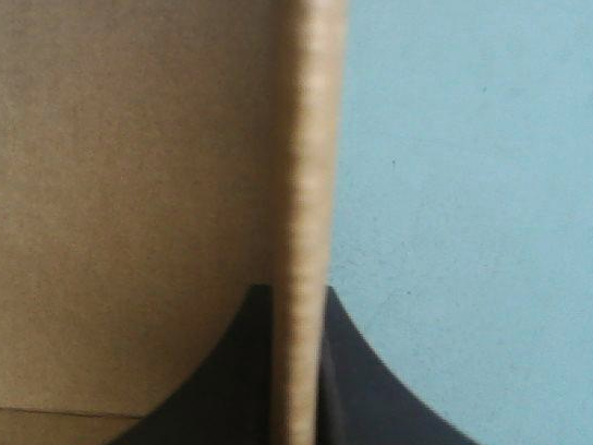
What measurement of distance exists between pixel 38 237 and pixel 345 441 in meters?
0.11

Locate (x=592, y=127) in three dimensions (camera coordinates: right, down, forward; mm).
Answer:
(210, -68, 387)

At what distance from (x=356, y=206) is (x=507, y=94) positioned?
138mm

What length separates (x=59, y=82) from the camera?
13.3cm

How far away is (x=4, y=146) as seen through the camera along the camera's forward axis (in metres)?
0.14

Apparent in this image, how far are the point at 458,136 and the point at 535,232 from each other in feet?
0.27

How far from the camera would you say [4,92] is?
13.4 centimetres

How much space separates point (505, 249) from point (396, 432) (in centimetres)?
32.7

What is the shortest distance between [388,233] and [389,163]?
49 mm

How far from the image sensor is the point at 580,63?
393mm

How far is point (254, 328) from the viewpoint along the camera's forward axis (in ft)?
0.32

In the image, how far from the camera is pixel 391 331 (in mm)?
357

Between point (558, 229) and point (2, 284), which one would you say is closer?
point (2, 284)

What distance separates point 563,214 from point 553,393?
117 mm

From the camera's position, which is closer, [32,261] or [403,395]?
[403,395]

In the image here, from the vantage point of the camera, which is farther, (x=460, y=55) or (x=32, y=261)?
(x=460, y=55)

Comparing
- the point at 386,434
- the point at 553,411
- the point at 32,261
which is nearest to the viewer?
the point at 386,434

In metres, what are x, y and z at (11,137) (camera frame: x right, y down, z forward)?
(-0.073, -0.022, 0.137)

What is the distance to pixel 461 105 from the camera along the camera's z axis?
1.253 feet

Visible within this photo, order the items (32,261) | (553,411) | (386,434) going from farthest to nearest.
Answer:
(553,411) > (32,261) > (386,434)

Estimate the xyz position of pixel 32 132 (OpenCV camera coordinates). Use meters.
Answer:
(-0.068, -0.023, 0.136)

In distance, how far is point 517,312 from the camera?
0.36 m

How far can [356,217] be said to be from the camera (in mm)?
366
